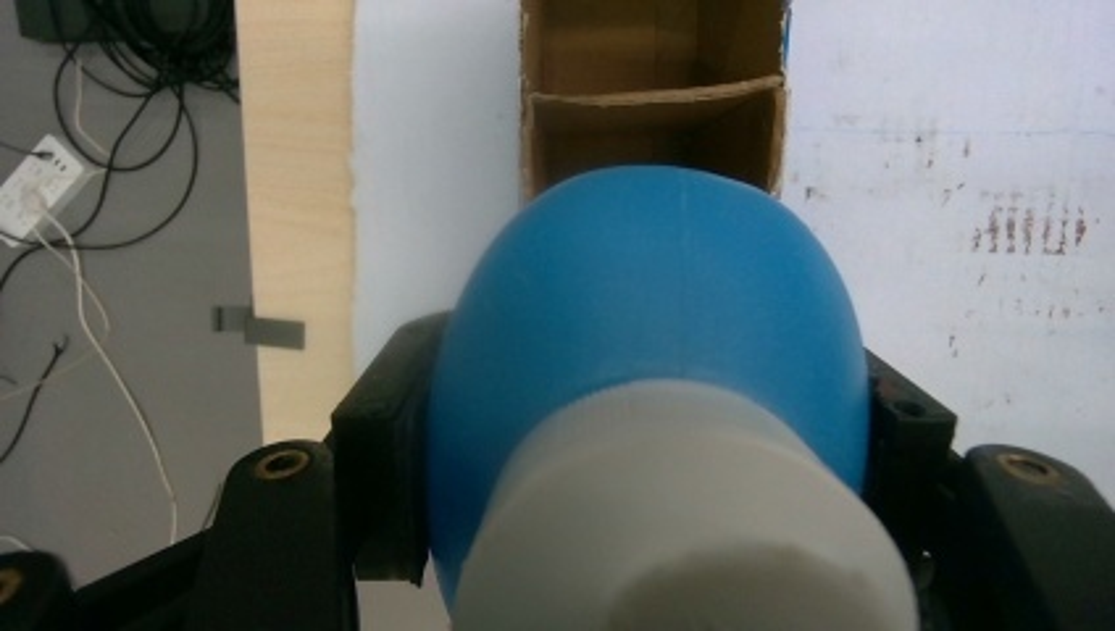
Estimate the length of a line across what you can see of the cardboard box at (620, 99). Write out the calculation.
Physical span ≈ 9.7 cm
Endpoints: (524, 99), (784, 99)
Span in the image = 784 − 524 = 260 px
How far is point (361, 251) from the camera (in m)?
0.401
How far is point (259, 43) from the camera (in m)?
0.384
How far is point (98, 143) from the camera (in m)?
1.064
